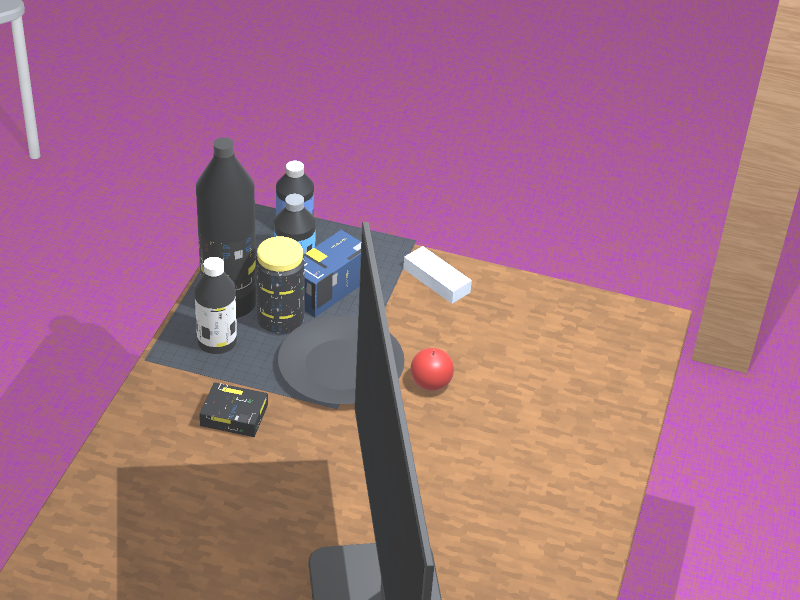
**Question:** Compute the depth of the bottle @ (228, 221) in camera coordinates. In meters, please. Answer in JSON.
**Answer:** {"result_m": 2.29}

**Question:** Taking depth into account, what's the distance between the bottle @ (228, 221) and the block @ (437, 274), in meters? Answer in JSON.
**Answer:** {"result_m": 0.38}

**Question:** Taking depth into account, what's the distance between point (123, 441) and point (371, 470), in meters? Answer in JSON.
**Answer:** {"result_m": 0.44}

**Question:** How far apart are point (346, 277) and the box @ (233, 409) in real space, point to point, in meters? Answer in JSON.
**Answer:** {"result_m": 0.33}

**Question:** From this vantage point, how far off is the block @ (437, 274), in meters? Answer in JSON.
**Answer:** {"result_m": 2.49}

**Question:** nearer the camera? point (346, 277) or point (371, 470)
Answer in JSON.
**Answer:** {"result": "point (371, 470)"}

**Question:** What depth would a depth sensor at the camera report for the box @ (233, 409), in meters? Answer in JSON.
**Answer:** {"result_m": 2.24}

